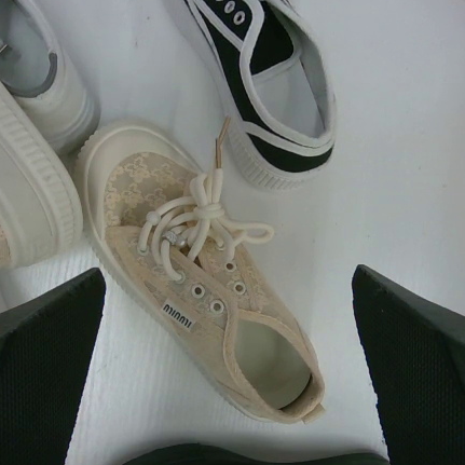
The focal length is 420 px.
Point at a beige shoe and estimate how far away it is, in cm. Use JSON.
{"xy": [164, 237], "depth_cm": 27.4}
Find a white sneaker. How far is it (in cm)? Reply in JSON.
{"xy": [11, 31], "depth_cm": 28.9}
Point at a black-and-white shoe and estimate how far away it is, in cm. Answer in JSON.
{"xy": [231, 8], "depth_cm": 27.8}
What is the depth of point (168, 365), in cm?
33.0
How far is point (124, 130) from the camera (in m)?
0.290
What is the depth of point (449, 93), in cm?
40.1
